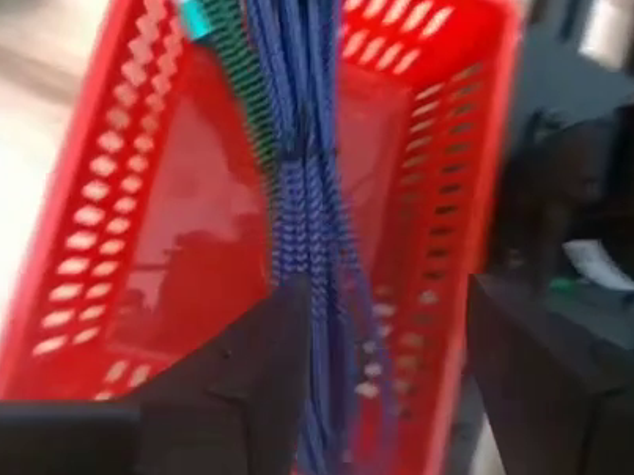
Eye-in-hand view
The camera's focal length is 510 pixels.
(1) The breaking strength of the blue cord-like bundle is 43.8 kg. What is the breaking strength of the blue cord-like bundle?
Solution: 43.8 kg
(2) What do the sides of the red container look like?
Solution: Rows of small slotted holes
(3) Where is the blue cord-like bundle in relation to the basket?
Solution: The blue bundle is in the red basket, or held just above it.
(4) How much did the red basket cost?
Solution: The photo can't show that.
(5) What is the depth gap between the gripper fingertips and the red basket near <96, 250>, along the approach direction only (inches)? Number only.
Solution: 1.5
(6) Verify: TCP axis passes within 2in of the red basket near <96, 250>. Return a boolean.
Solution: False
